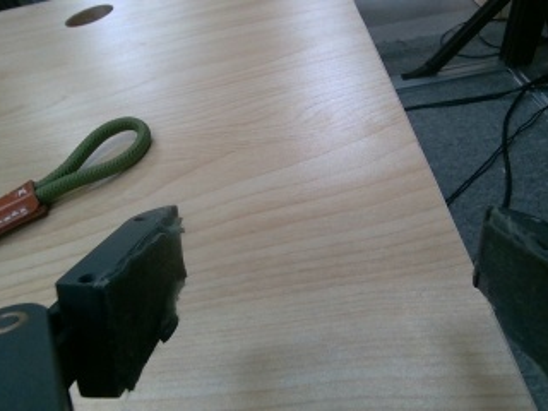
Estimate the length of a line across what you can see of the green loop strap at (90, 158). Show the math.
Real size ≈ 6.0 cm
Edge pixels: (37, 185), (147, 130)
Size in the image = √((147 − 37)² + (185 − 130)²) = 123 px
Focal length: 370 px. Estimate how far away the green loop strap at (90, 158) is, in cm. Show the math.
Distance from the camera = focal length × real size ÷ size in the image = 370 × 6.0 ÷ 123 = 18.0 cm
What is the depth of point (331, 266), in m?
0.136
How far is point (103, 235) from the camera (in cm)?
16.6
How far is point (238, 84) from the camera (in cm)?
23.2
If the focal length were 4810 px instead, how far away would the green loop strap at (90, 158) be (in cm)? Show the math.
Distance from the camera = focal length × real size ÷ size in the image = 4810 × 6.0 ÷ 123 = 234.6 cm
